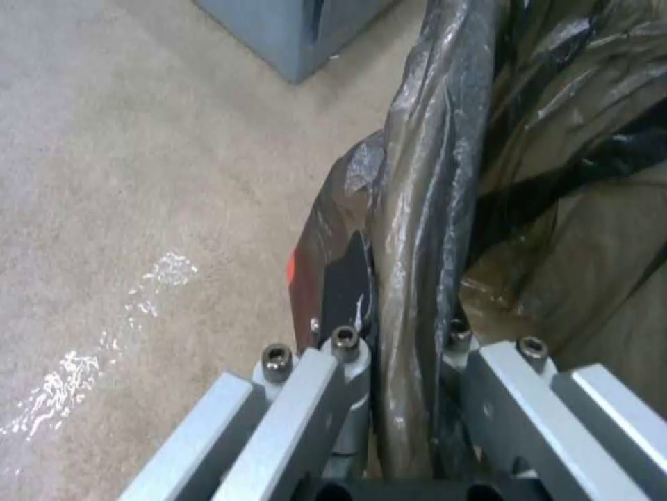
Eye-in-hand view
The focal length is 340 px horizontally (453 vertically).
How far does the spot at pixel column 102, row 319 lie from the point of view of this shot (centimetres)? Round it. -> The depth is 39 centimetres.
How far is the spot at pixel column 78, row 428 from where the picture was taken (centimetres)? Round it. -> I'd estimate 34 centimetres.
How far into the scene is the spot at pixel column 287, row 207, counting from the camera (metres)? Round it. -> The depth is 0.51 metres.
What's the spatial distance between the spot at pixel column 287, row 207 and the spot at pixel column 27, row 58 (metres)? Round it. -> Best guess: 0.44 metres.
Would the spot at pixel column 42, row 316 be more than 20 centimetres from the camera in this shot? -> Yes
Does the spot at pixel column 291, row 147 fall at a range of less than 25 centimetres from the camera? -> No
